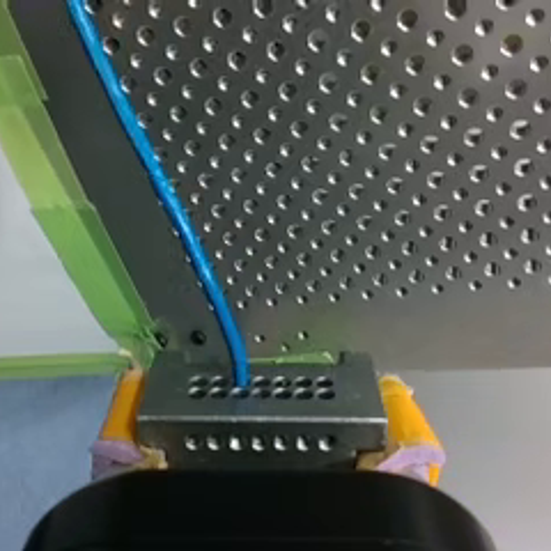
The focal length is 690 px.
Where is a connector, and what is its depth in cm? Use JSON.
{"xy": [262, 407], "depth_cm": 11.1}
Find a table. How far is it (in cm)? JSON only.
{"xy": [455, 173], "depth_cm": 34.0}
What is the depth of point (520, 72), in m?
0.301
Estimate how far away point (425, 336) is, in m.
0.417
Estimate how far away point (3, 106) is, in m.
0.378
